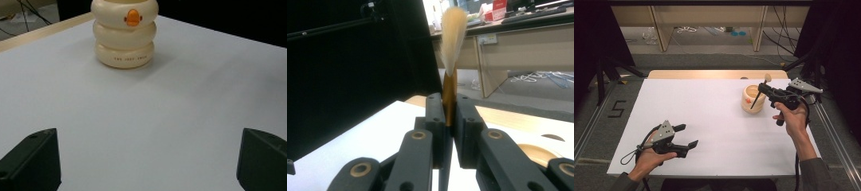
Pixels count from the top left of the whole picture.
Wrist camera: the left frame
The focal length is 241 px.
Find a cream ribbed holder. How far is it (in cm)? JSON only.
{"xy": [126, 29], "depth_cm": 34.7}
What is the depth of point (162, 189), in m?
0.229
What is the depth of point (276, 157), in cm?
8.2
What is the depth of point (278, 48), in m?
0.483
